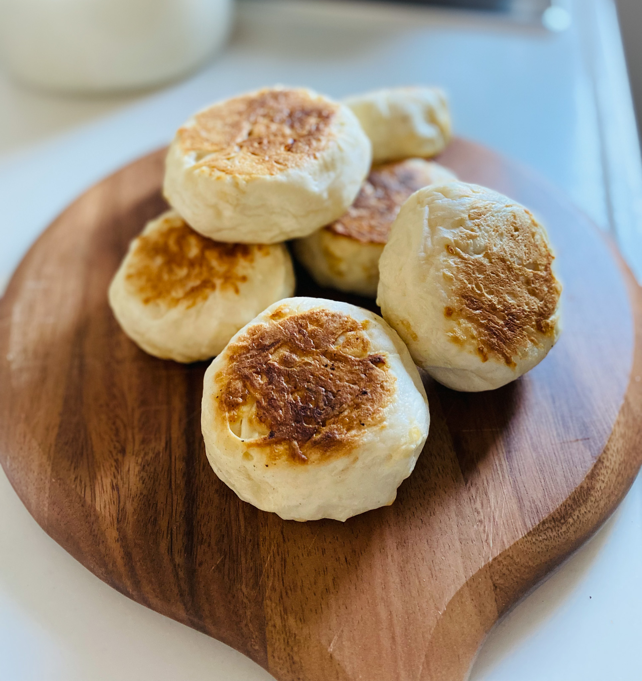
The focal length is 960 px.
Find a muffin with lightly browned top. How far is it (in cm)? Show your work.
Pixel: (313, 410)
Edges: (203, 408), (427, 414)
Apparent span = √((427 − 203)² + (414 − 408)²) = 224 px
Physical span ≈ 8.3 cm
Depth = focal length × physical span / apparent span = 960 × 8.3 / 224 = 35.6 cm
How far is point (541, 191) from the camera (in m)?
0.488
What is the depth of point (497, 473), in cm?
37.8
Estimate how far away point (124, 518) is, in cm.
37.0
